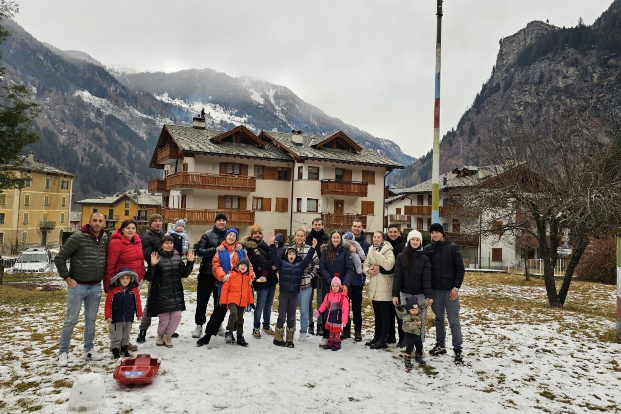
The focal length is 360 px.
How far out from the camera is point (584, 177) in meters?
11.8

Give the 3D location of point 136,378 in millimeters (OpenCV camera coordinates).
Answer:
(-2281, 2244, 4680)

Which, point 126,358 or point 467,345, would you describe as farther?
point 467,345

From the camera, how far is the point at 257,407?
443 centimetres

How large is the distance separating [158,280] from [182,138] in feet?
92.4

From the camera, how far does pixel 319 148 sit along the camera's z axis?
3644 cm

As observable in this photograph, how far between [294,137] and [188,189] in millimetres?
11984

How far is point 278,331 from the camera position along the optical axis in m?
6.75

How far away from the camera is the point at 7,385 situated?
15.7ft

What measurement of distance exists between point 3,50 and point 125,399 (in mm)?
19975

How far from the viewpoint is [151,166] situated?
137 ft

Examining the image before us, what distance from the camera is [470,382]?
218 inches

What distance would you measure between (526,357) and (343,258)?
391 centimetres

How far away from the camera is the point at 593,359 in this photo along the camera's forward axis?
6.74 m

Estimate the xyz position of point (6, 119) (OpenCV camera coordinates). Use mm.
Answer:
(-12081, -3461, 14188)

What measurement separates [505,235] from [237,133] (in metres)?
25.1

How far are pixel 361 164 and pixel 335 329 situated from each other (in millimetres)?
30697

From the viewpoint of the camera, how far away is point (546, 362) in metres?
6.54

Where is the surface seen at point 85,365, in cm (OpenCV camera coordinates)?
(-345, 242, 546)

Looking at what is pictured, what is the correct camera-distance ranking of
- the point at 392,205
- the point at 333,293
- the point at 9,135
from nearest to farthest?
the point at 333,293, the point at 9,135, the point at 392,205

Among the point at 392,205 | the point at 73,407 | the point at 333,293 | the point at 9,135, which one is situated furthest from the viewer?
the point at 392,205

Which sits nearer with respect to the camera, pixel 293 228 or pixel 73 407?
pixel 73 407
